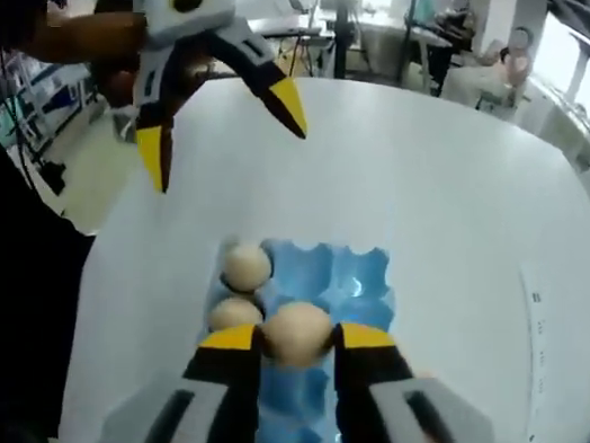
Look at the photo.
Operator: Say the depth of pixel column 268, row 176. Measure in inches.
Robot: 9.6
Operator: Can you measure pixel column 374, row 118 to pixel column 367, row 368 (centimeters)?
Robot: 30.2
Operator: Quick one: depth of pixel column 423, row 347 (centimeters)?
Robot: 16.4
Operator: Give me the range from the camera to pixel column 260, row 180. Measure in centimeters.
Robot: 24.3
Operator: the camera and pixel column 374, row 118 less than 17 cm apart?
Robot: no
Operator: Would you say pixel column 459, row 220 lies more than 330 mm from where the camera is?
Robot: no
